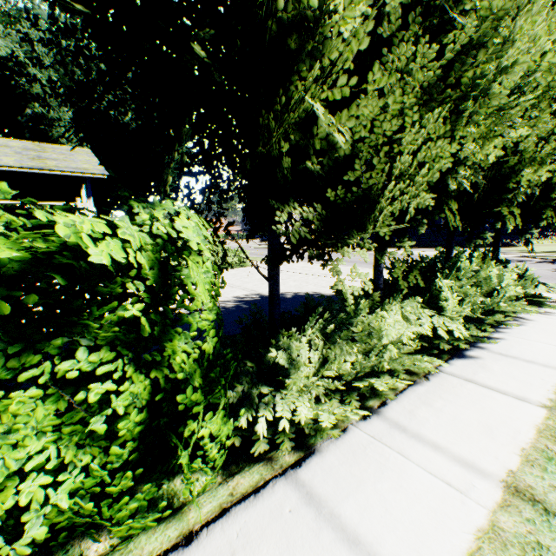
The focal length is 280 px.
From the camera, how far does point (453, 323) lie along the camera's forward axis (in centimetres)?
444

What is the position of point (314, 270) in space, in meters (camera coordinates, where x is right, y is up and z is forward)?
(1.93, 0.39, 14.55)

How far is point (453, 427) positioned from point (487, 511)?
0.87 m

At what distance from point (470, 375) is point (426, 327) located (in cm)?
80

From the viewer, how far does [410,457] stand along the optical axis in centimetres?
241

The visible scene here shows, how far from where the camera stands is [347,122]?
2170 millimetres

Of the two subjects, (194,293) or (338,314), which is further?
(338,314)

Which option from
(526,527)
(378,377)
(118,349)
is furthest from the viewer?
(378,377)

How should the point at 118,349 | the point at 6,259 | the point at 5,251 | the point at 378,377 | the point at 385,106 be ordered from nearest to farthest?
the point at 5,251
the point at 6,259
the point at 118,349
the point at 385,106
the point at 378,377

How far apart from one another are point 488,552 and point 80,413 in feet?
8.49

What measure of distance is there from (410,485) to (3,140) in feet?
61.9

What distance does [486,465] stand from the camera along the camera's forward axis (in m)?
2.30

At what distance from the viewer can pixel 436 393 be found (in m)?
3.33

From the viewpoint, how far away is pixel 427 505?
1.99 metres

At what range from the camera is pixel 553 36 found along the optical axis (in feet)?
8.26

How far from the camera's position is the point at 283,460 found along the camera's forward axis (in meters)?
2.41

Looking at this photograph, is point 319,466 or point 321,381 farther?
point 321,381

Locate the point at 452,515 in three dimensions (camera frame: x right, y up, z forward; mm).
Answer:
(1197, -1633, 1911)

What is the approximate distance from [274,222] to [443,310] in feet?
11.4

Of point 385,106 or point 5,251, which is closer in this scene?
point 5,251

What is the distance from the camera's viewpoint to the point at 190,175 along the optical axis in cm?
267

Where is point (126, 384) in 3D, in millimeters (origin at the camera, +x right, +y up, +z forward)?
(-872, -612, 1599)

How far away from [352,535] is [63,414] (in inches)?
77.2
